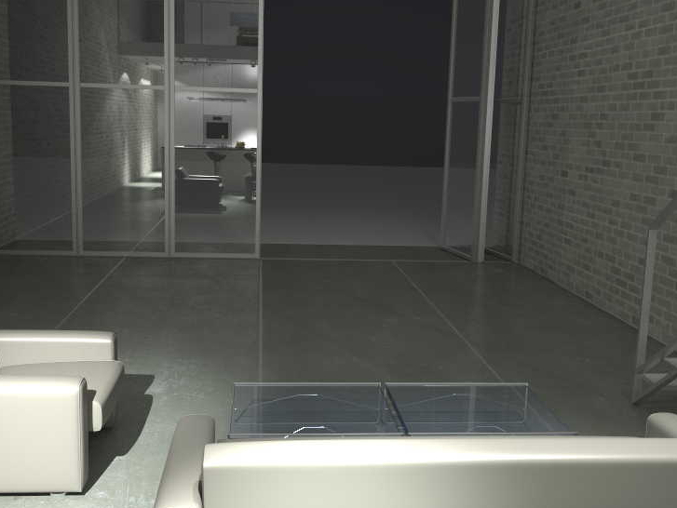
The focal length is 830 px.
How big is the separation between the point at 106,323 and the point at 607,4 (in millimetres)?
5458

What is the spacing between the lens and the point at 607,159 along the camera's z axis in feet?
25.6

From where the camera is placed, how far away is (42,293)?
25.6 ft

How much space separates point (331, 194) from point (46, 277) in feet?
35.8

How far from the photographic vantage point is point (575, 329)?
277 inches

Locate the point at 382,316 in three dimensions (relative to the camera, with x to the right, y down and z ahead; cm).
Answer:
(39, 56, 730)

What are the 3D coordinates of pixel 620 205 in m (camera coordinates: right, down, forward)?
(2.56, -0.44, 7.50)

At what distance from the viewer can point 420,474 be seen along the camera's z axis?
2.55m

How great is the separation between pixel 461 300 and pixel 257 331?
236 centimetres

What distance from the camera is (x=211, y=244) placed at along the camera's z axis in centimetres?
1001

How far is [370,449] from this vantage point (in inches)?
100

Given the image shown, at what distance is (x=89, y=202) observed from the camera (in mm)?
9798

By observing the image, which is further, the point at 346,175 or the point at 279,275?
the point at 346,175

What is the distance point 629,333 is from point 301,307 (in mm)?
2870

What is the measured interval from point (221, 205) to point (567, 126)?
4.09m

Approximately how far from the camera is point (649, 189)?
274 inches

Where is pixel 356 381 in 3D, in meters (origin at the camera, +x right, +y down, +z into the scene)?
(0.12, 0.84, 5.47)

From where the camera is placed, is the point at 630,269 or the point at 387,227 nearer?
the point at 630,269

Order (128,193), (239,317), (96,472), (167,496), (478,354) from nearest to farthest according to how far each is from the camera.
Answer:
1. (167,496)
2. (96,472)
3. (478,354)
4. (239,317)
5. (128,193)

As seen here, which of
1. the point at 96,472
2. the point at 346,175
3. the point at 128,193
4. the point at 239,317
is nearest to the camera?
the point at 96,472

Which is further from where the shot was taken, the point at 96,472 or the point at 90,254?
the point at 90,254

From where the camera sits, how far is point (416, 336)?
6.66 metres

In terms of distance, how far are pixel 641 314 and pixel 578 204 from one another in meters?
3.59
